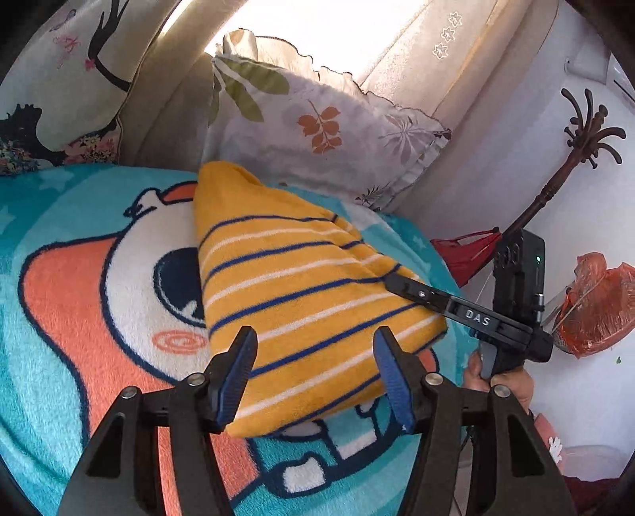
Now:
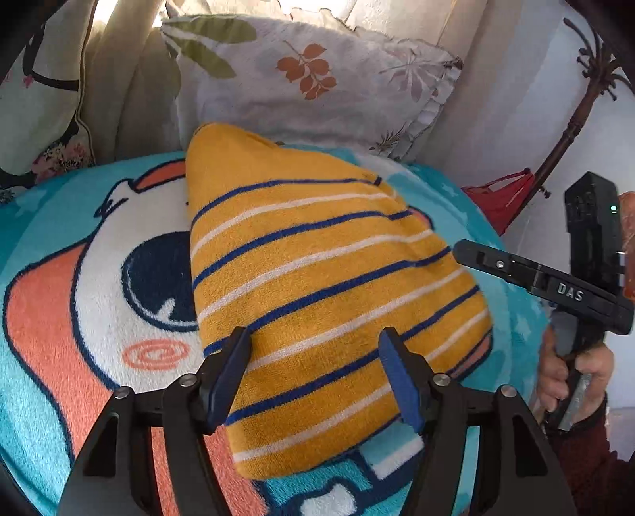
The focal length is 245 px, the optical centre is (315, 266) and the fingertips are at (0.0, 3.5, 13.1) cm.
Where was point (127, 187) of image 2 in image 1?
[155, 196]
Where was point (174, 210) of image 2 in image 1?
[191, 227]
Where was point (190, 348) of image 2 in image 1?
[207, 340]
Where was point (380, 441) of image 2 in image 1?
[343, 430]
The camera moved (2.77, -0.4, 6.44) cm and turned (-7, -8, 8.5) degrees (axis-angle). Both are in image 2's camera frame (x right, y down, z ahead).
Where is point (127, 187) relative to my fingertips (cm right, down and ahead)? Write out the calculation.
Same point in image 1: (155, 196)
Lens distortion: too large to triangulate
Depth: about 19.4 cm
Right of the camera: about -20.2 cm
Down from the camera: about -8.5 cm
From the fingertips = (right, down, depth) - fingertips = (-20.2, -8.5, 19.4) - (0.0, 3.5, 13.1) = (-20.2, -12.0, 6.3) cm
Is that point where the fingertips would close? no
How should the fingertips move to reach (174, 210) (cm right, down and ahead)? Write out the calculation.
Same point in image 1: (191, 227)
Lens distortion: too large to triangulate
Depth: about 19.8 cm
Right of the camera: about -13.2 cm
Down from the camera: about -5.3 cm
From the fingertips = (right, down, depth) - fingertips = (-13.2, -5.3, 19.8) - (0.0, 3.5, 13.1) = (-13.2, -8.8, 6.7) cm
Is that point where the fingertips would close? no
